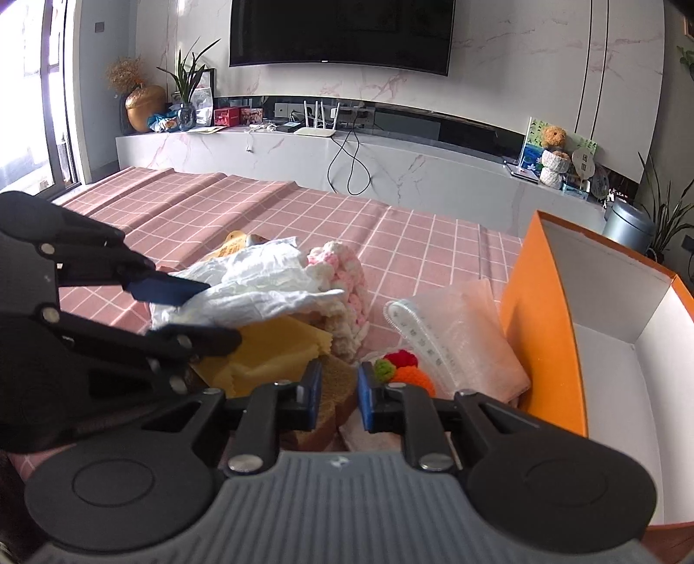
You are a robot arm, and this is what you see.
Input: how far away is the spot at (417, 329) from the camera in this shot
1. 0.17 m 2. 0.33 m
Output: 1. 0.17 m
Input: how far away is the spot at (250, 62) from the camera in this shot
1. 2.46 m 2. 1.42 m
Output: 2. 1.42 m
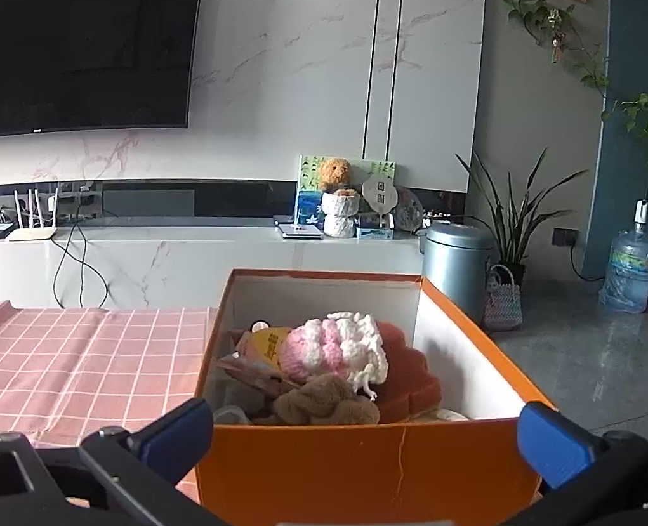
Input: how far away is the spot at (565, 18) from the camera in this shot
1. 3.66 m 2. 1.90 m
Output: 2. 1.90 m
Input: how far away is the spot at (59, 306) from the camera in this shot
1. 0.87 m 2. 1.55 m 3. 0.27 m 4. 0.49 m
Output: 2. 1.55 m
